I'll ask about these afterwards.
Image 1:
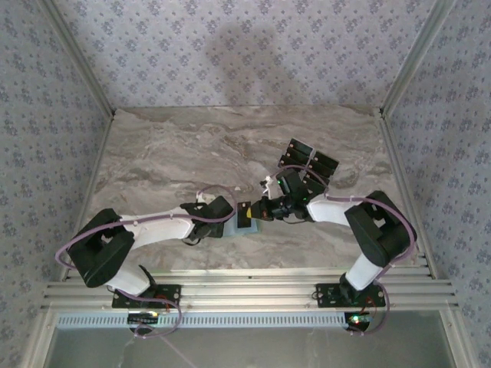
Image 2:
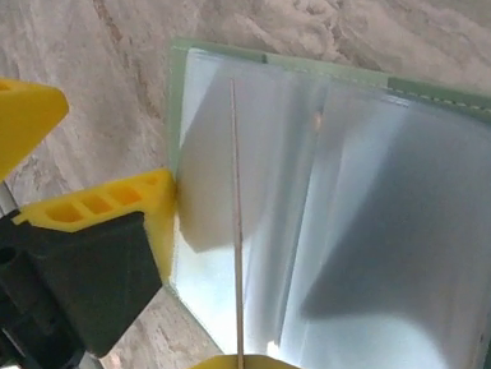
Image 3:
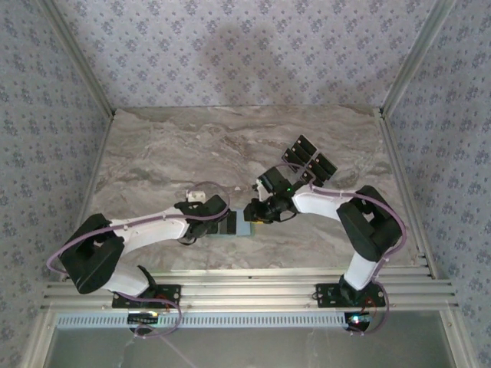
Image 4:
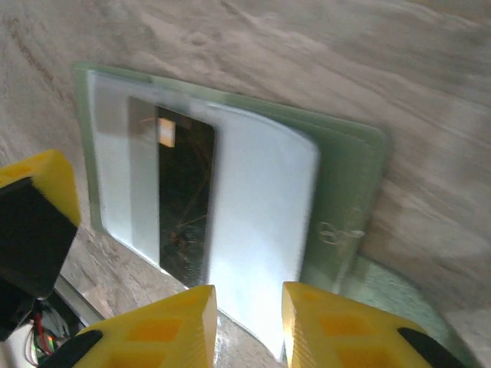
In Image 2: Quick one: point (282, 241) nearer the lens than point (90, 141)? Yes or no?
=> yes
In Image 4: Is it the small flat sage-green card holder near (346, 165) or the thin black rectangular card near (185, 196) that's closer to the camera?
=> the small flat sage-green card holder
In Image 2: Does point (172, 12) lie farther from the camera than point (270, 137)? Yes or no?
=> yes
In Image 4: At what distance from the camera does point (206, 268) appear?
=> 14.0cm
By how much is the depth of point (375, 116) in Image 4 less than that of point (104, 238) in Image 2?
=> 6.8cm
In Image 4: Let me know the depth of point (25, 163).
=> 14.0cm
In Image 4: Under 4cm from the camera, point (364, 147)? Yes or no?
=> no
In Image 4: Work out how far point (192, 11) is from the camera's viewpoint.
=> 11.3cm
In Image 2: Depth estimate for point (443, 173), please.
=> 10.6cm
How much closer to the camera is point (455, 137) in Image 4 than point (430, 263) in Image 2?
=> 3.4cm
